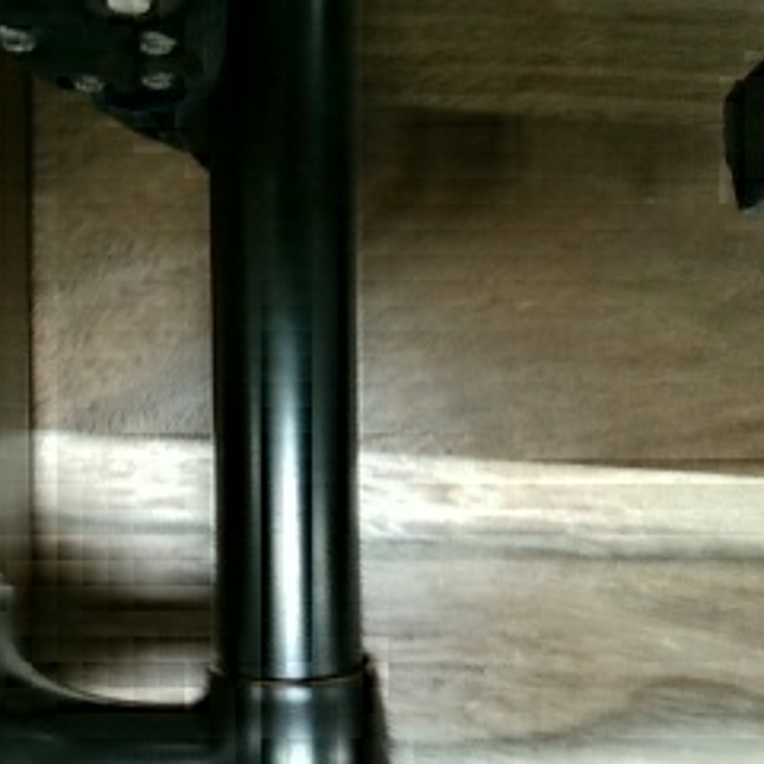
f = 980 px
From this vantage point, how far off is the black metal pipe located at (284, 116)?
12.7 cm

